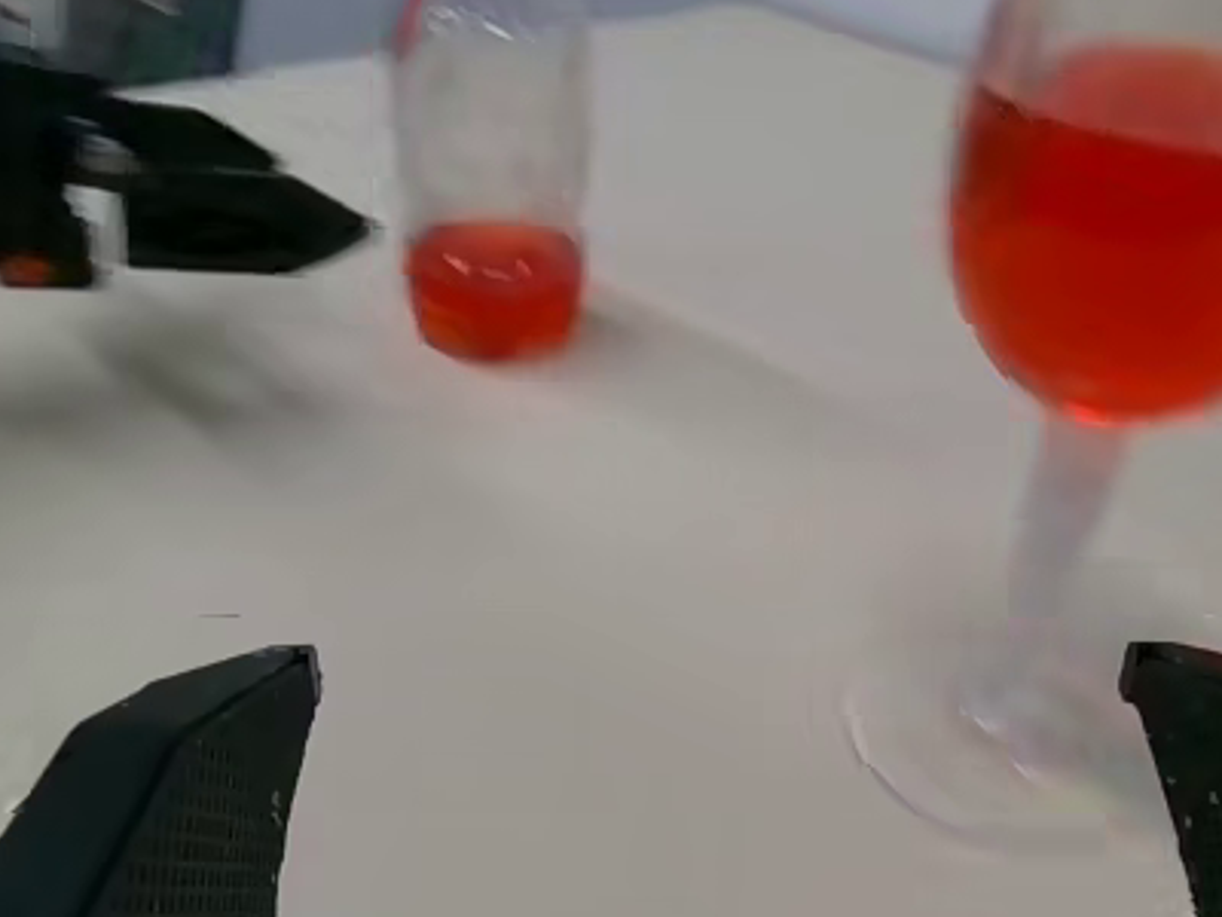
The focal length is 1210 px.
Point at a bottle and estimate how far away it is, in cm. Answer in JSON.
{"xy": [490, 47], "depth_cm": 35.1}
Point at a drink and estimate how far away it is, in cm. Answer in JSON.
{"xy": [499, 285], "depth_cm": 39.9}
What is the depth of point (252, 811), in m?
0.086
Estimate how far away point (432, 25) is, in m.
0.349
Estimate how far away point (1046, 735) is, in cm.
27.8
